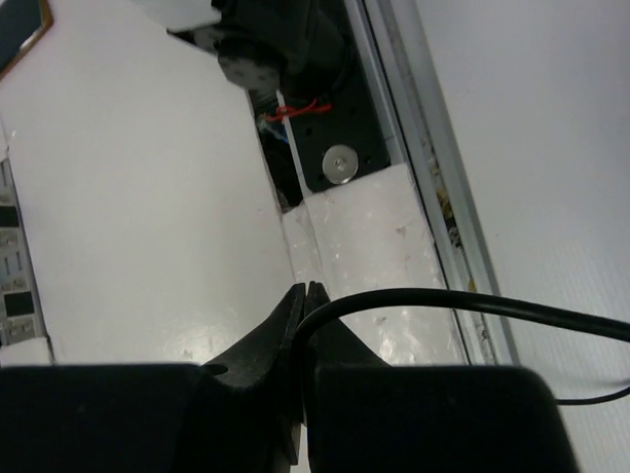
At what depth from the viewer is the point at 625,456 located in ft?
0.79

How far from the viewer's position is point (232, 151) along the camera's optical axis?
1.250 ft

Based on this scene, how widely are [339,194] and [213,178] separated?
0.14 meters

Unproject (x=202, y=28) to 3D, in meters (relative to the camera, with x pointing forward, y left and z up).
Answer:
(0.205, 0.057, 0.105)

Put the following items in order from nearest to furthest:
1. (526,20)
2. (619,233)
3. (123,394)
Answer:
1. (123,394)
2. (619,233)
3. (526,20)

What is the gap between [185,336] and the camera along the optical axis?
412 mm

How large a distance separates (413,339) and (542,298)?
0.299ft

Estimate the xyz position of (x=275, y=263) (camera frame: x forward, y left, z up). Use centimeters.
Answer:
(36.1, 3.5, -2.4)

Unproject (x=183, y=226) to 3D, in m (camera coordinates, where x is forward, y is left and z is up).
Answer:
(0.410, 0.132, 0.010)

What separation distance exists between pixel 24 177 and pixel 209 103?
0.31m

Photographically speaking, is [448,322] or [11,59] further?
[11,59]

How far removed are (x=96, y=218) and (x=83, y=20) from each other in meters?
0.23

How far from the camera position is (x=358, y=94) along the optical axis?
0.31 m

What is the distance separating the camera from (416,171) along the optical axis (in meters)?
0.30

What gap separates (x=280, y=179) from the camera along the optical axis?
0.36m

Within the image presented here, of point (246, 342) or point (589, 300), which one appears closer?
point (246, 342)

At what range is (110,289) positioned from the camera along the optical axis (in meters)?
0.46

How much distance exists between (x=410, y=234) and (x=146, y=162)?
0.960 ft

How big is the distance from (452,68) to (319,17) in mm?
99

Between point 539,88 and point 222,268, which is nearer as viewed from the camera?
point 539,88

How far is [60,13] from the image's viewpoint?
48.5cm

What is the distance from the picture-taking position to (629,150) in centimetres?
23.7

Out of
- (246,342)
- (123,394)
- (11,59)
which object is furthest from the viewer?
(11,59)
